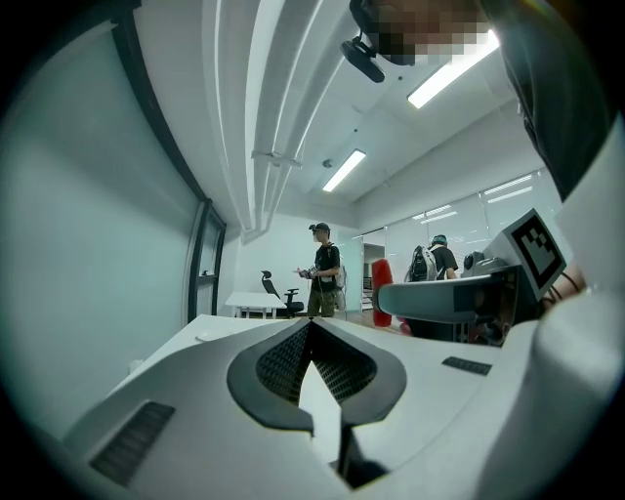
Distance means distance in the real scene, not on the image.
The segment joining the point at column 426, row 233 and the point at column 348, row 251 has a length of 2.1 m.
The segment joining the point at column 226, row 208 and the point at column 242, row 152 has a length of 0.8 m.
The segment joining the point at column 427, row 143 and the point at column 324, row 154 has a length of 1.9 m.
